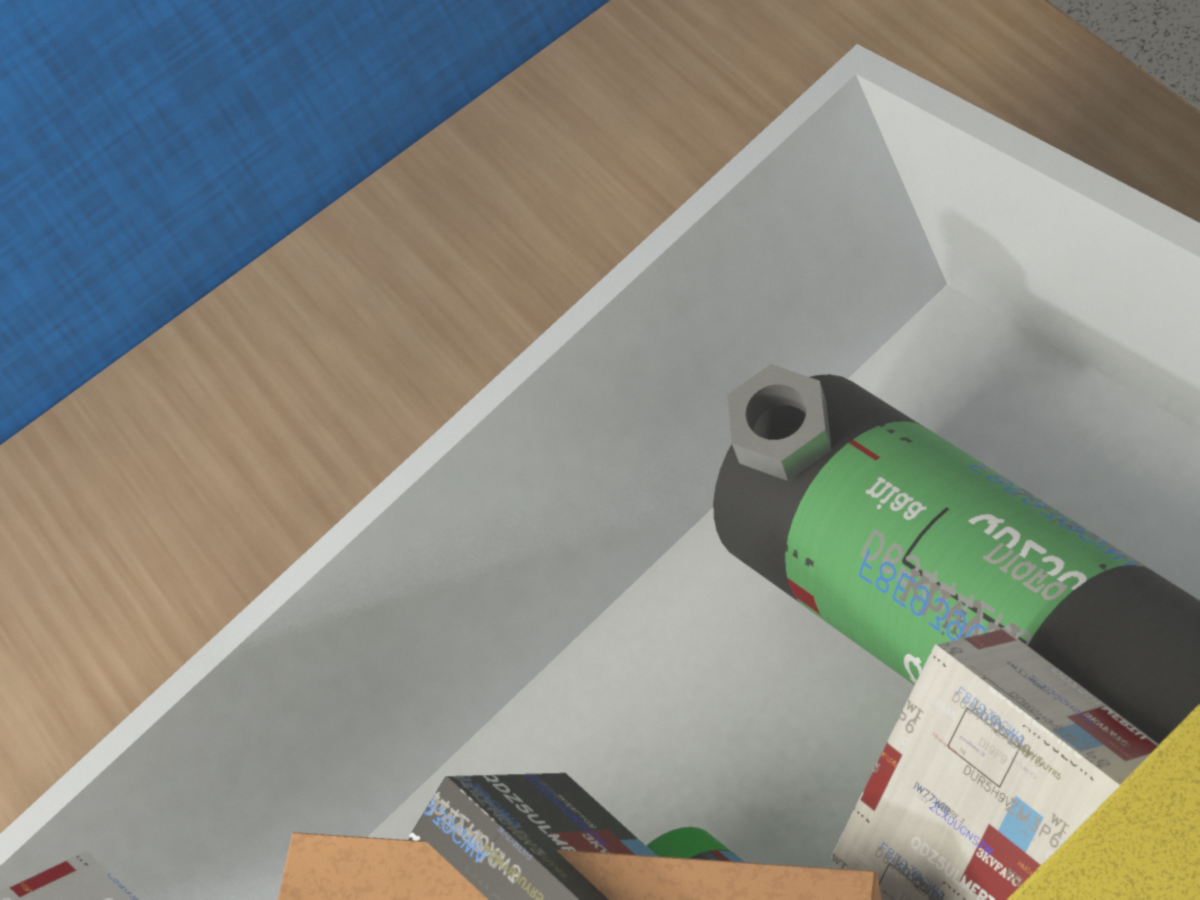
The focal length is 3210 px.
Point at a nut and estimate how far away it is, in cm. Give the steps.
Position in the image: (770, 396)
Edge pixels: (772, 364), (785, 479)
Apparent size = √((785 − 772)² + (479 − 364)²) = 116 px
Actual size ≈ 4.0 cm
Depth = focal length × actual size ÷ apparent size = 3210 × 4.0 ÷ 116 = 110.7 cm
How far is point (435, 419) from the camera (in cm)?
129.9
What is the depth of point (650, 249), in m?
1.137
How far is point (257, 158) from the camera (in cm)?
138.3
